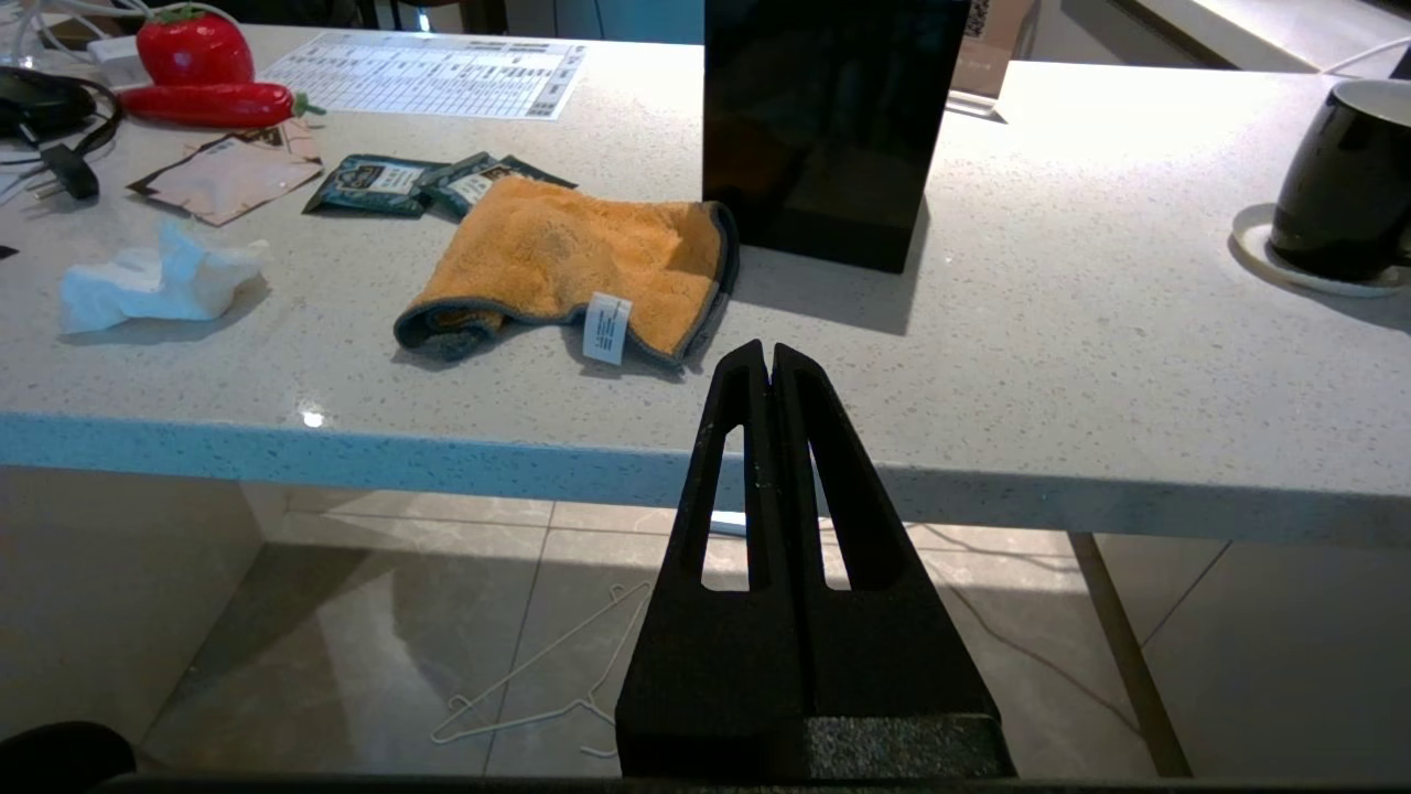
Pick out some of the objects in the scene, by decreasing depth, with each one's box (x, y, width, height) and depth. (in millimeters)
- white printed paper: [260, 31, 328, 89], 698 mm
- red tomato: [137, 7, 118, 78], 575 mm
- red chili pepper: [119, 83, 205, 45], 571 mm
- black power adapter: [0, 67, 123, 133], 545 mm
- dark green packet: [303, 154, 141, 63], 504 mm
- white saucer: [1231, 204, 180, 94], 503 mm
- dark green packet: [419, 152, 159, 67], 492 mm
- black mug: [1271, 79, 140, 202], 430 mm
- orange cloth: [394, 176, 343, 188], 406 mm
- black rectangular panel: [703, 0, 267, 272], 405 mm
- crumpled white tissue: [61, 219, 207, 114], 375 mm
- white printed paper: [583, 292, 50, 73], 360 mm

